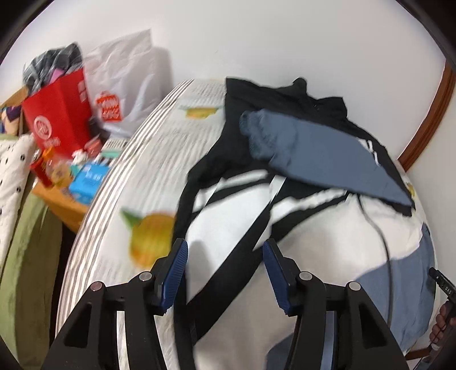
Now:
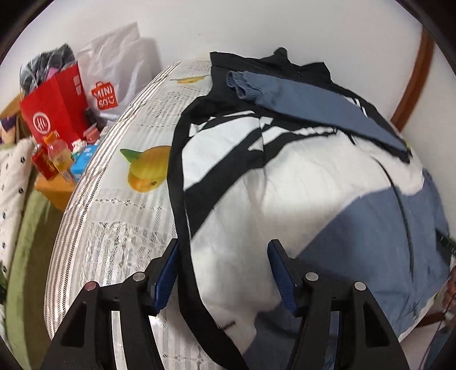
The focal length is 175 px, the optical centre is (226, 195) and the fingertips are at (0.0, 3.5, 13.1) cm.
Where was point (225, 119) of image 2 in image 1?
[235, 189]
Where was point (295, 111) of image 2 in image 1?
[309, 172]
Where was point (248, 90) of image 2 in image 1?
[263, 146]
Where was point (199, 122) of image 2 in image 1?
[206, 186]
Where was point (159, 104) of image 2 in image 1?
[164, 146]
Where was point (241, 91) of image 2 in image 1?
[255, 146]
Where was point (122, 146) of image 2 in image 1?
[122, 202]
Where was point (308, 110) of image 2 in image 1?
[321, 168]
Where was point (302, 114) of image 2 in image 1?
[315, 175]
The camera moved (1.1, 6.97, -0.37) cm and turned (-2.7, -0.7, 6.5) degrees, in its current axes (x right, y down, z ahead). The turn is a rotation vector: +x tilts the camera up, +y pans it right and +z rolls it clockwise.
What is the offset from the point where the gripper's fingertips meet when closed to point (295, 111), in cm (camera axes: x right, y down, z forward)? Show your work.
Match in image 1: (309, 172)
Lens distortion: too large to triangulate
Depth ≈ 22.4 cm
Right of the camera ≈ 10.3 cm
Down from the camera ≈ -12.5 cm
From the fingertips = (right, down, depth) − fingertips = (10.3, -12.5, 22.4) − (0.0, 3.5, 13.1) = (10.3, -16.0, 9.3) cm
Is that point where the fingertips would close? no
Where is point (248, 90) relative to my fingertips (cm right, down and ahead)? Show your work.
Match in image 1: (263, 146)
Lens distortion: too large to triangulate
Depth ≈ 21.7 cm
Right of the camera ≈ 3.2 cm
Down from the camera ≈ -15.1 cm
From the fingertips = (right, down, depth) − fingertips = (3.2, -15.1, 21.7) − (0.0, 3.5, 13.1) = (3.2, -18.6, 8.6) cm
Is that point where the fingertips would close? no
